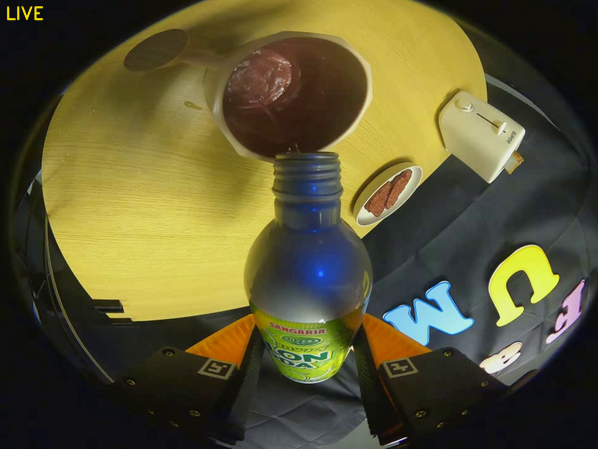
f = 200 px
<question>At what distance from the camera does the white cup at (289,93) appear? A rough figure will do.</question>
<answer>142 millimetres</answer>
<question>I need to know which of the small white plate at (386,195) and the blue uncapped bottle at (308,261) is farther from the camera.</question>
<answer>the small white plate</answer>
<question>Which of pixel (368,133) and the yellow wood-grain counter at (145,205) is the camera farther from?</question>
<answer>pixel (368,133)</answer>
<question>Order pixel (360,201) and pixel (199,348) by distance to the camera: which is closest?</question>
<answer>pixel (199,348)</answer>
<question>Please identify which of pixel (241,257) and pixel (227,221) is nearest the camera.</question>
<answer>pixel (227,221)</answer>
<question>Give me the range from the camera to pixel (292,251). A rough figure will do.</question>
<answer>78 millimetres</answer>
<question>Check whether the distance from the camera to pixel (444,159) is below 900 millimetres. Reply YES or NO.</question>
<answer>YES</answer>
